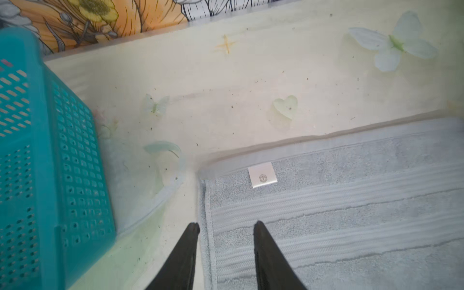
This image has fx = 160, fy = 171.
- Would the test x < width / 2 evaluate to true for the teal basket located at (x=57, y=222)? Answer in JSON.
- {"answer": "yes"}
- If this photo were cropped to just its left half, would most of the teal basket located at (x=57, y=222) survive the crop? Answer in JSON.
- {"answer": "yes"}
